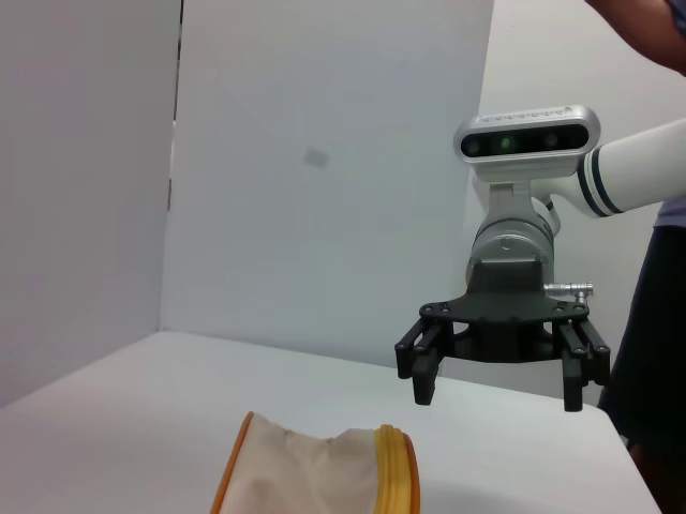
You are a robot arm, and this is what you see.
Prompt: Can you tell me whether pixel (639, 489) or pixel (203, 189) is closer to the camera?
a: pixel (639, 489)
b: pixel (203, 189)
Response: a

Prompt: Tell me how far into the scene pixel (227, 102) sits, measured from the camera.
a: 52.4 inches
b: 35.4 inches
Response: b

Prompt: 78 inches — is pixel (397, 233) closer than that to the camera?
a: Yes
b: No
Response: a

Prompt: What is the depth value of pixel (434, 46)?
a: 33.7 inches
b: 72.3 inches
Response: a

Prompt: depth of pixel (118, 362)
a: 52.2 inches
b: 30.9 inches
Response: b

